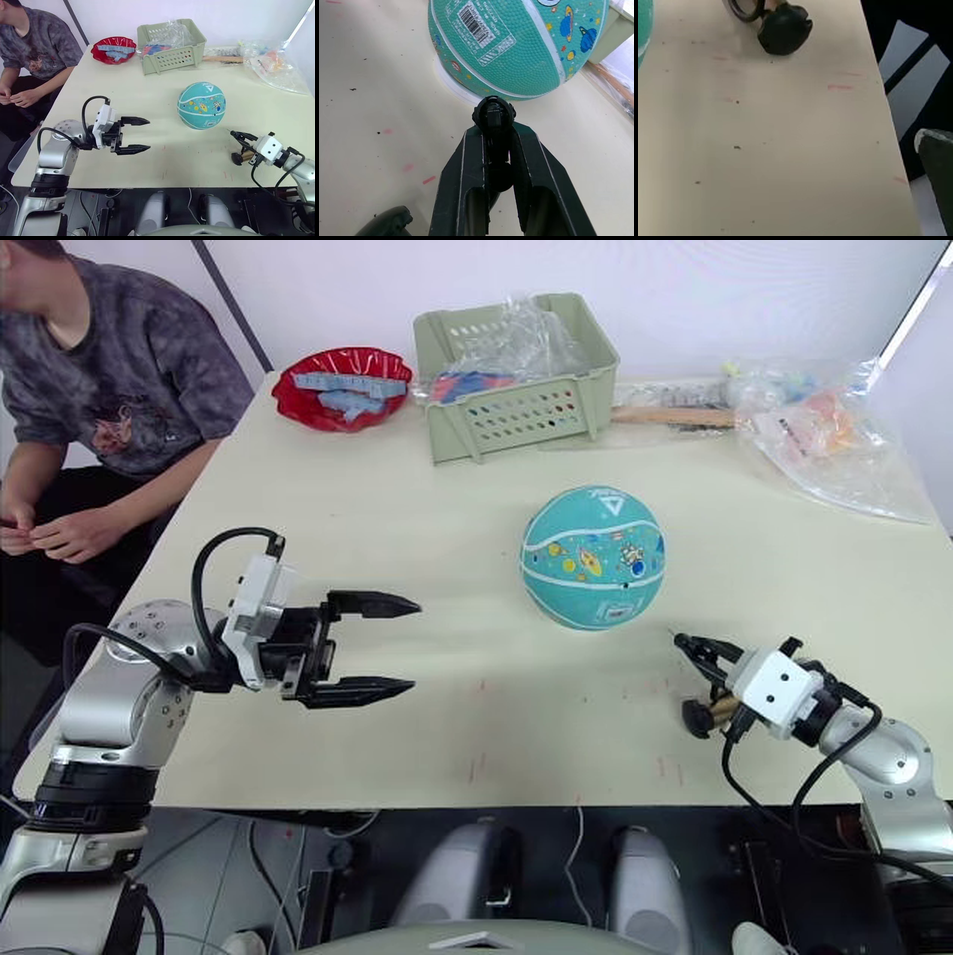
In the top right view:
The photo places point <943, 158> at a depth of 9.9 centimetres.
Point <698, 203> sits 26.4 centimetres from the camera.
In this photo, of point <846, 7> and point <876, 121>, the one closer to the camera is point <876, 121>.
The range from the camera to point <780, 86> is 36.3 centimetres.
Point <816, 91> appears at a camera distance of 36.6 centimetres.
The distance from the camera to point <857, 155> is 32.2 centimetres.
Measured in 3D, the distance from point <816, 91> to point <943, 158> is 26.8 centimetres.
